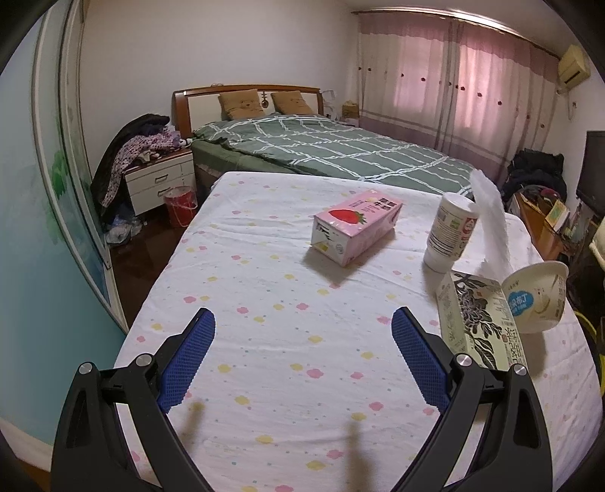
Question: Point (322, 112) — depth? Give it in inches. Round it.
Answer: Somewhere near 109 in.

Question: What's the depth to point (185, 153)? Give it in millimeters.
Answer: Around 1554 mm.

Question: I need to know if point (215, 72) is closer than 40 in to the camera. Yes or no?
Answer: No.

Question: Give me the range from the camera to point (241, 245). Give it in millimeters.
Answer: It's 252 mm away.

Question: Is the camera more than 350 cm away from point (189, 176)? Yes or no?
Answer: No.

